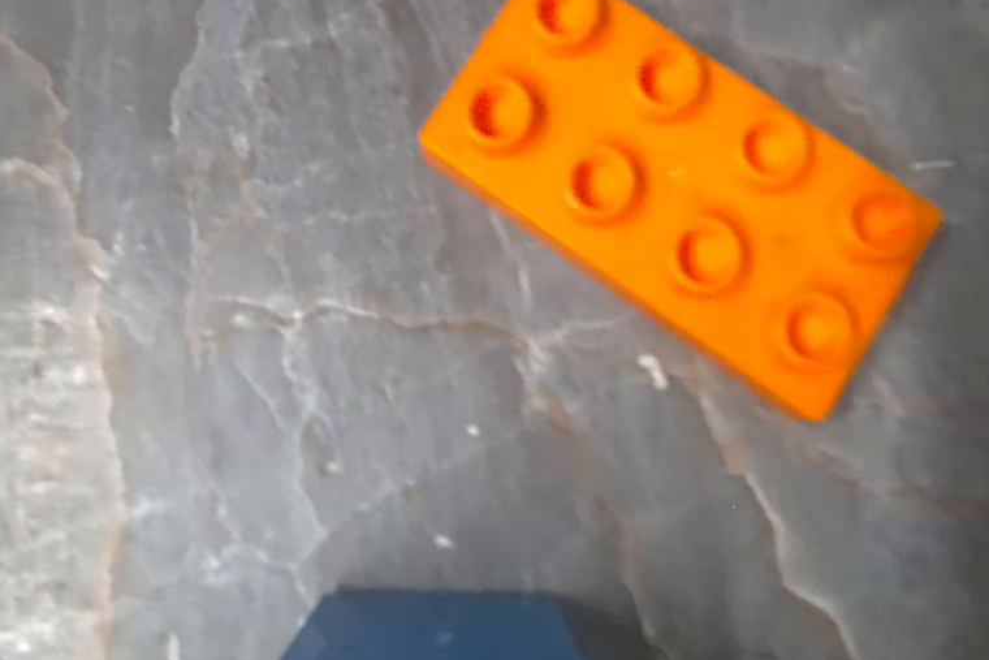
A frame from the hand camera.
The true width of the orange oblong brick is 3.2 cm.
The longest visible dimension of the orange oblong brick is 6.3 cm.
In this image, the depth of the orange oblong brick is roughly 11.5 cm.
